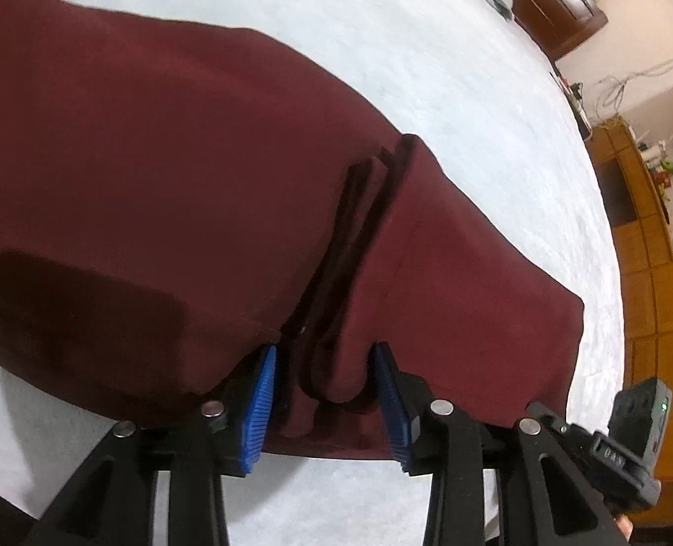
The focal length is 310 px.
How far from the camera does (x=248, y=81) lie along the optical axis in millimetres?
131

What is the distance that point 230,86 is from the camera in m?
0.126

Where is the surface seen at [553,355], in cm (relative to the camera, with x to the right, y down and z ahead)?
(19.5, 7.3, 21.5)

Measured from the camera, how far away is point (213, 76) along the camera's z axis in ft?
0.403

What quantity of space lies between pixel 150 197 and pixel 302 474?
0.137 meters

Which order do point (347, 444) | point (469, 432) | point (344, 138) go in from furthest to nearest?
point (344, 138), point (347, 444), point (469, 432)

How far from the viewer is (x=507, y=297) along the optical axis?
19.1 centimetres

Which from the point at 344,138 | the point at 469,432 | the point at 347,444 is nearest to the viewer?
the point at 469,432

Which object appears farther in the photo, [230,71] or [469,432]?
[230,71]

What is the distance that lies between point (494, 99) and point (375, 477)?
46.7cm

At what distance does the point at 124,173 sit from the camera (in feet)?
0.325

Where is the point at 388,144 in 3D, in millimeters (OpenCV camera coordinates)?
(31, -75, 167)

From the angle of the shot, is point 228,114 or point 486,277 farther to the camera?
point 486,277

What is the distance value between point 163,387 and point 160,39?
0.606ft

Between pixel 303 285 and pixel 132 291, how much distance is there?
7.0cm

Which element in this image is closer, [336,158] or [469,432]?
[469,432]

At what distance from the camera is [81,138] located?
9.0cm

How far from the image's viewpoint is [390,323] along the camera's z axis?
13.8 centimetres

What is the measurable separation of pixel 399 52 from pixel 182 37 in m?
0.225

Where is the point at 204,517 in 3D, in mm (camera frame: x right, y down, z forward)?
(-23, 44, 38)

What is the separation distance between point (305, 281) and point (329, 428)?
64 mm

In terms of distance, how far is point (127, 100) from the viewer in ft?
0.334

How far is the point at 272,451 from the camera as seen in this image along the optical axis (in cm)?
11.1
